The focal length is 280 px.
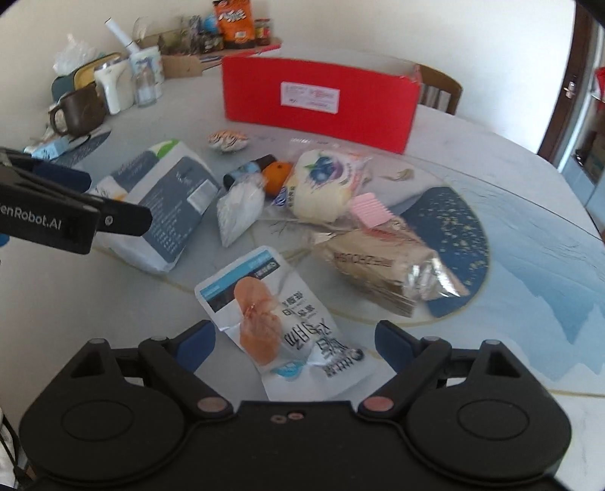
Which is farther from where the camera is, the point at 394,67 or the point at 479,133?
the point at 479,133

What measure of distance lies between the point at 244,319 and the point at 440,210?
23.4 cm

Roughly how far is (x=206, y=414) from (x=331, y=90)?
14.52 inches

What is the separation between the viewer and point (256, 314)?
0.568ft

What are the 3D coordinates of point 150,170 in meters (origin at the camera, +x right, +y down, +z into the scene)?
(-0.125, -0.075, 0.211)

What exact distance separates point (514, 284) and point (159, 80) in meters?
0.935

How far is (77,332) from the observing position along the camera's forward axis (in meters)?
0.167

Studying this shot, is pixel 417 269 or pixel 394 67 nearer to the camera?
pixel 417 269

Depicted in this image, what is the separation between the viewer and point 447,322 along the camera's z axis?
0.613ft

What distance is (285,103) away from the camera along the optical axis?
35.6 centimetres

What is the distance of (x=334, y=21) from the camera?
0.888 metres

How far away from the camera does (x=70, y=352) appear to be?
15.6 cm

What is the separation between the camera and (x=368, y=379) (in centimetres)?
16.1

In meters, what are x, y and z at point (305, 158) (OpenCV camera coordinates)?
(0.008, -0.087, 0.236)

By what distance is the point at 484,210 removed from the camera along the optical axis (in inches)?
11.10

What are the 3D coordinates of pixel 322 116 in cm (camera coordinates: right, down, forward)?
(3.6, -19.3, 35.2)

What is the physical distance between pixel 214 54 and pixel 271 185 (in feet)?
3.217

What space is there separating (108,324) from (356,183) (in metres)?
0.234

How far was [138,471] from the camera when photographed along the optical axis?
0.033 m

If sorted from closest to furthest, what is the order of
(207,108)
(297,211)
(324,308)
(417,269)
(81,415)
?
1. (81,415)
2. (417,269)
3. (324,308)
4. (297,211)
5. (207,108)

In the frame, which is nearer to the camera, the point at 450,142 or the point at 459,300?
the point at 459,300

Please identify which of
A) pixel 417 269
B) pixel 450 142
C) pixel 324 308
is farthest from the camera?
pixel 450 142

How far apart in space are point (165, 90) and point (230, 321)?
0.716 meters
